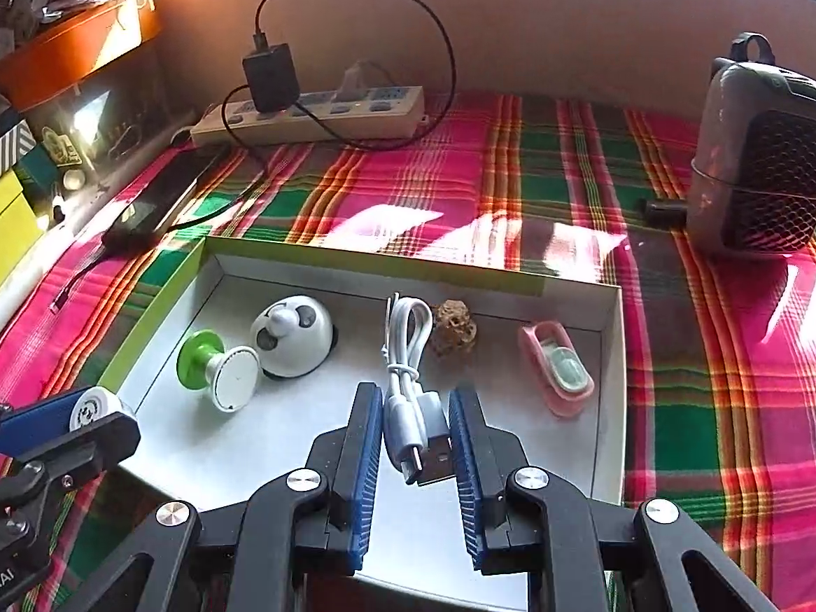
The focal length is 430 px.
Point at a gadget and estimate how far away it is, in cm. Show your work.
Location: (293, 337)
Edge pixels: (280, 300), (307, 374)
Size in the image = sqrt((307 - 280)**2 + (374 - 300)**2) = 79 px
Physical size ~ 3.9 cm
Depth = focal length * physical size / size in the image = 430 * 3.9 / 79 = 21.2 cm
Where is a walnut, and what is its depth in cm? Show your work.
Location: (454, 327)
Edge pixels: (454, 300), (454, 353)
Size in the image = 353 - 300 = 53 px
Physical size ~ 2.5 cm
Depth = focal length * physical size / size in the image = 430 * 2.5 / 53 = 20.3 cm
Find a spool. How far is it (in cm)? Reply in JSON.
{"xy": [218, 369], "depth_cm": 17.9}
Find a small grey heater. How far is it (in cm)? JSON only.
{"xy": [764, 169], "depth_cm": 17.9}
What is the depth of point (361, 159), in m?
0.359
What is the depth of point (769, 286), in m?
0.217
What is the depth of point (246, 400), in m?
0.202
